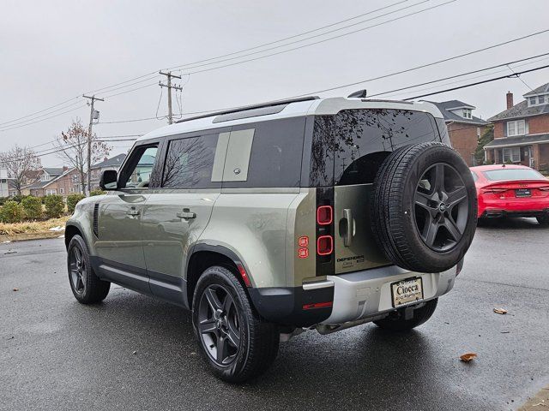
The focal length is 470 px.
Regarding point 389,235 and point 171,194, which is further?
point 171,194

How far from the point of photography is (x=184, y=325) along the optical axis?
16.0ft

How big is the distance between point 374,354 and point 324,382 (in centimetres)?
70

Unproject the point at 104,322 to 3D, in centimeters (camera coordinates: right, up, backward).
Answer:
(-182, -125, -507)

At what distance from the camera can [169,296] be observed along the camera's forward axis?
4.19 metres

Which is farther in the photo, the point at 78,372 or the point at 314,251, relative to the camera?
the point at 78,372

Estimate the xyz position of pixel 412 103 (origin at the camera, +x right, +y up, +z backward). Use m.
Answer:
(1.07, 0.80, -3.69)

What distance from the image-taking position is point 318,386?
337 cm

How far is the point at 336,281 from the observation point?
10.1ft

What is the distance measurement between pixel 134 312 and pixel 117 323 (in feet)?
1.46

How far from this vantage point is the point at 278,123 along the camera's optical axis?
10.9 ft

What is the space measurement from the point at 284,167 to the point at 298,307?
935 millimetres

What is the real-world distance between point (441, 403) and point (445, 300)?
8.46 ft

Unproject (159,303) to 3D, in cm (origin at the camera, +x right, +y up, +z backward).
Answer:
(-142, -121, -584)

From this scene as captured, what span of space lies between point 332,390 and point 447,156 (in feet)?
5.91

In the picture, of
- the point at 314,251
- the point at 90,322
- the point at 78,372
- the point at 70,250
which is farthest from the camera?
the point at 70,250

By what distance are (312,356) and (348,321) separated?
96 centimetres

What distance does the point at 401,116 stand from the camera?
3592mm

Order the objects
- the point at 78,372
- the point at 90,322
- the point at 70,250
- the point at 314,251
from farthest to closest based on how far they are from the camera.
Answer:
the point at 70,250 > the point at 90,322 > the point at 78,372 > the point at 314,251

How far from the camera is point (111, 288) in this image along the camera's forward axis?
22.3 ft

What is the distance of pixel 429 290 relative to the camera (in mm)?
3527

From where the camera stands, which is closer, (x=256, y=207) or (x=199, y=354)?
(x=256, y=207)

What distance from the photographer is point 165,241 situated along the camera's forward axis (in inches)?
163
